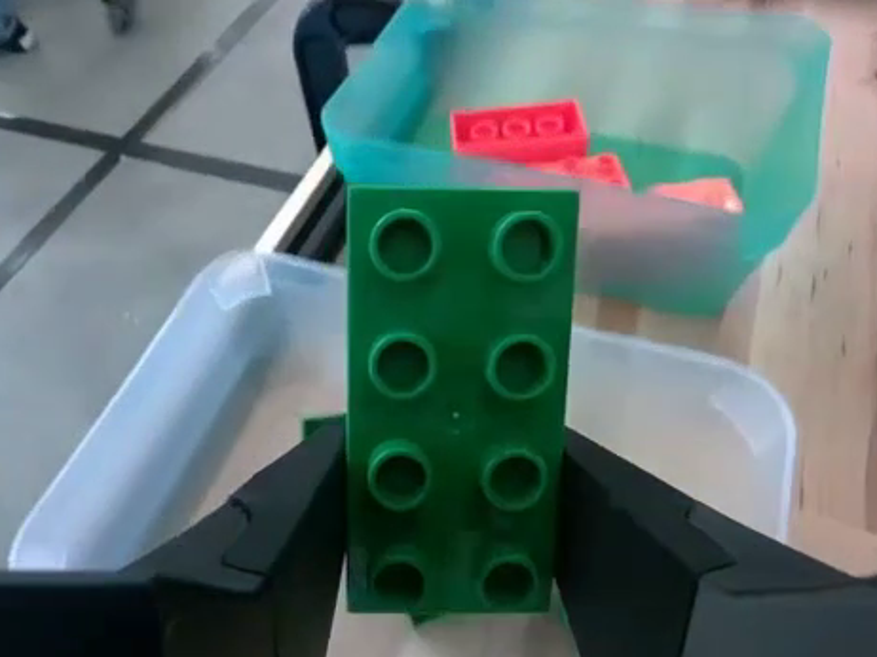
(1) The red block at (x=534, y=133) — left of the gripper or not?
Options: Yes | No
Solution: No
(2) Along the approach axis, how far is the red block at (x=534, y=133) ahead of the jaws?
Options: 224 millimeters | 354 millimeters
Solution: 224 millimeters
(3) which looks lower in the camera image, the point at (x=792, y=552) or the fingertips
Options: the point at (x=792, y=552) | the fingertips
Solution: the point at (x=792, y=552)
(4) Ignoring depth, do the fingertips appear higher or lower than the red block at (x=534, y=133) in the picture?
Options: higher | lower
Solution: lower
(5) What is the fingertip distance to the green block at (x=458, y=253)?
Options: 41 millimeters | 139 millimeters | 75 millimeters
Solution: 41 millimeters
